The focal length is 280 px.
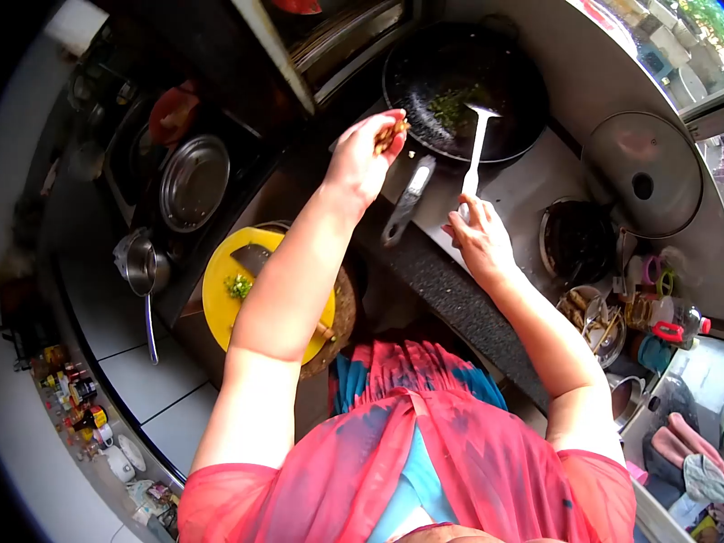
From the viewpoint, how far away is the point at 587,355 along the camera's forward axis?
0.267m

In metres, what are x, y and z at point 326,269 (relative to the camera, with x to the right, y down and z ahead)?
(-0.038, -0.002, 0.301)

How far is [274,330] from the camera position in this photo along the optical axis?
283 mm

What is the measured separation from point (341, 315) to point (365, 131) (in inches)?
17.37

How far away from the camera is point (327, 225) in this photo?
27.9cm

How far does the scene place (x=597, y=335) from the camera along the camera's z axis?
18.71 inches

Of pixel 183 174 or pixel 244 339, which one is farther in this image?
pixel 183 174

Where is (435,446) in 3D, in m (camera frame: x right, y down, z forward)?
(0.065, 0.165, 0.220)

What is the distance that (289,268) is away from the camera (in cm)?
27.9

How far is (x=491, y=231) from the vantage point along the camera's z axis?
349 mm

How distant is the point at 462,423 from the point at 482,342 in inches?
14.63

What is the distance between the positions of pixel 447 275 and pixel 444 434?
0.387m

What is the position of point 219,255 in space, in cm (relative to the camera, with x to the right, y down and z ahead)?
(-36.0, -4.2, 63.8)

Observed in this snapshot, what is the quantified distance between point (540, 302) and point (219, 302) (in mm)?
692

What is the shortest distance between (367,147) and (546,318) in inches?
11.86

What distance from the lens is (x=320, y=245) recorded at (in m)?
0.283

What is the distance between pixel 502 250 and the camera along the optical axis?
0.349 metres

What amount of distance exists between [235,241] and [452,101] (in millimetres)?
588

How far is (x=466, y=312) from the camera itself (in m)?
0.571

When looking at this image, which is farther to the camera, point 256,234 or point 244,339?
point 256,234
